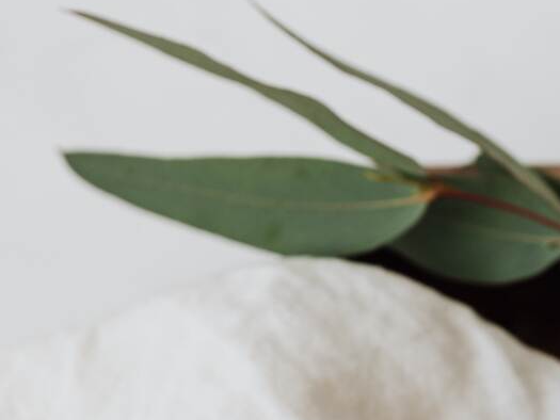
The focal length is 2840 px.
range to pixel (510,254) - 0.758 metres
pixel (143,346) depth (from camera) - 0.706 metres
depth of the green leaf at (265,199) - 0.742 metres
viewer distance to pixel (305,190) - 0.743 metres
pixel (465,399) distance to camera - 0.725 metres
